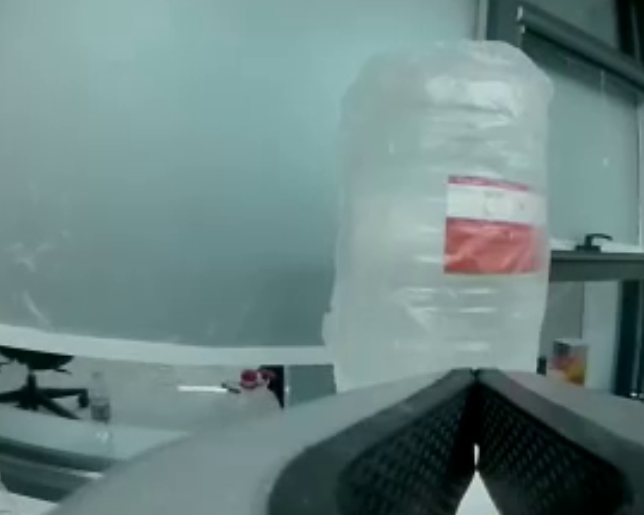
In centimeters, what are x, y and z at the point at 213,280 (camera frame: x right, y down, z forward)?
(-24.9, 5.4, 88.5)

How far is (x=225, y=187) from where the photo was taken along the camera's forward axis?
869 mm

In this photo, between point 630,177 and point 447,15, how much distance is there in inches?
38.21

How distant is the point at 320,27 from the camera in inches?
33.71

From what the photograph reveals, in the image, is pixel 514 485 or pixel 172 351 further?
pixel 172 351

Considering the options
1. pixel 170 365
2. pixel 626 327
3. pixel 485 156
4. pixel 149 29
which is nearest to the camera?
pixel 485 156

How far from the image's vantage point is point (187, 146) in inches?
33.42

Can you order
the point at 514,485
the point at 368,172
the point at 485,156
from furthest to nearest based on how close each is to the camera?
the point at 368,172, the point at 485,156, the point at 514,485

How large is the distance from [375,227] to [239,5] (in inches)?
31.80

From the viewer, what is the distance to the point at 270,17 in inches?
33.01

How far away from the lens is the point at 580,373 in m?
1.29

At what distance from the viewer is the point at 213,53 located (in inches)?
32.78

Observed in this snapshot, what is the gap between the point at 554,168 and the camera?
0.97 meters

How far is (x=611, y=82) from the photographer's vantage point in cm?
96.3

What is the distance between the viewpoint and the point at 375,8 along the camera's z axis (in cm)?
86.6

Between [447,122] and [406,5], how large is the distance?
0.82 metres

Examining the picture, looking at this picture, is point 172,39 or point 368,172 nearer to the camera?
point 368,172

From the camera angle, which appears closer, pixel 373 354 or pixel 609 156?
pixel 373 354

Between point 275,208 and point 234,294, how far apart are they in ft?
0.72

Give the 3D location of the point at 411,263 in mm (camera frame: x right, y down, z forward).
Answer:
(82, 7, 334)

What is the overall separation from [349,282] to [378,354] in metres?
0.08

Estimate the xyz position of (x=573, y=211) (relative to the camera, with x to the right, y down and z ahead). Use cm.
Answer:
(82.1, -13.8, 98.8)

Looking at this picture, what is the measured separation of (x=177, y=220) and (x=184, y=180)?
91 millimetres
